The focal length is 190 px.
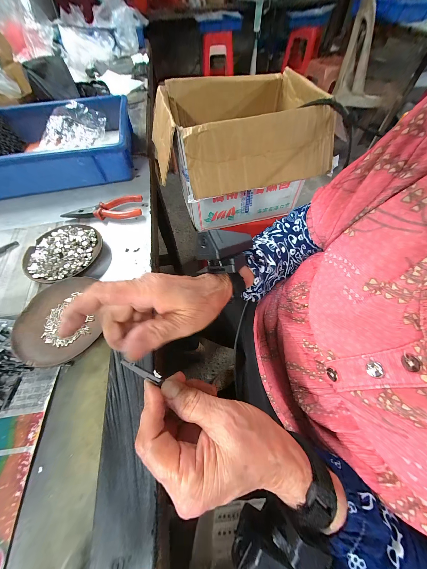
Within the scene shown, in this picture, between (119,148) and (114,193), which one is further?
(114,193)

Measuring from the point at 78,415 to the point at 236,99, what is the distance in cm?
68.4

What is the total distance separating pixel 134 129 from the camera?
0.55m

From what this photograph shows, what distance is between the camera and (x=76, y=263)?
0.28m

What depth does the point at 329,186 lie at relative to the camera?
0.23 meters

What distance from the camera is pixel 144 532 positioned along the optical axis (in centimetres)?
14.8

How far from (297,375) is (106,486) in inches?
8.22

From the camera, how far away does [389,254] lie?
145mm

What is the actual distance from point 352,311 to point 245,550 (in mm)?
190

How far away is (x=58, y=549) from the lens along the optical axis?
152mm

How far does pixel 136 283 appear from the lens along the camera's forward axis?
142 mm

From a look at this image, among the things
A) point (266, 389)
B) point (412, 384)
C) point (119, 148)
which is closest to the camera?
point (412, 384)

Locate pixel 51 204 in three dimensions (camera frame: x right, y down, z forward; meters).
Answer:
(-0.322, -0.159, 0.373)

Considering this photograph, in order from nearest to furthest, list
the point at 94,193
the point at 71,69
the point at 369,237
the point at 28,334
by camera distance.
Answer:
the point at 369,237, the point at 28,334, the point at 94,193, the point at 71,69

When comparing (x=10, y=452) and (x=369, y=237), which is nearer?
(x=369, y=237)

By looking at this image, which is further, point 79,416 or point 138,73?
point 138,73

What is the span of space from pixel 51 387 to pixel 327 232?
359mm

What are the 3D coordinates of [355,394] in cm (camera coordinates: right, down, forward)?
(12.2, 9.4, 16.0)

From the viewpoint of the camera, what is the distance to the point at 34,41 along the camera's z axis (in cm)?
69.6

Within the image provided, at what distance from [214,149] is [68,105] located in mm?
382

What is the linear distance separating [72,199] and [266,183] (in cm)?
38.8

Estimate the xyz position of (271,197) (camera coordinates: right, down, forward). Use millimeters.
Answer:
(145, -216, 465)

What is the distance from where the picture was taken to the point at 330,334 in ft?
0.61
